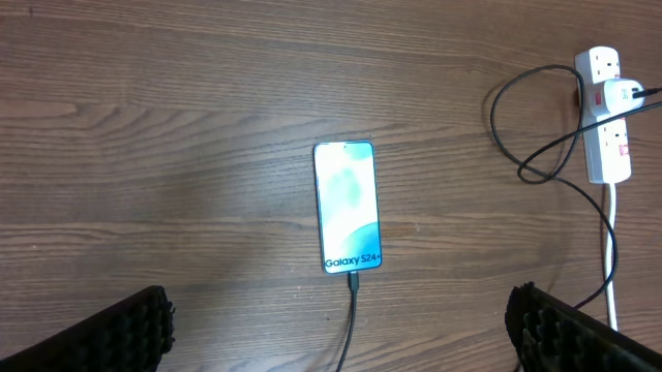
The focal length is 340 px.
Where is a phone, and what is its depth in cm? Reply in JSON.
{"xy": [350, 237], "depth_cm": 41.1}
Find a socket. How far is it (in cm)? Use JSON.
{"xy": [596, 62], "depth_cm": 50.1}
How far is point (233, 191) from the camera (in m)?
0.38
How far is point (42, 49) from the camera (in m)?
0.34
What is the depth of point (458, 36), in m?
0.47
